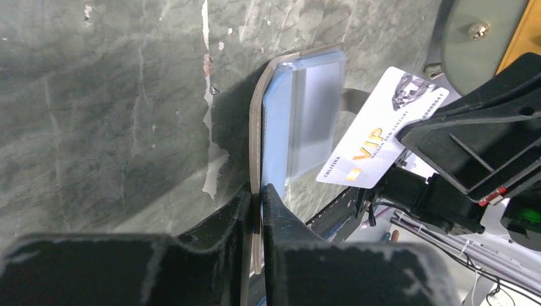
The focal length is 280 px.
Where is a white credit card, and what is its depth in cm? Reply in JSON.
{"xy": [404, 100], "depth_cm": 16.6}
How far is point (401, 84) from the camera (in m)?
0.159
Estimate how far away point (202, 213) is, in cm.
17.5
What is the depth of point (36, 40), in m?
0.085
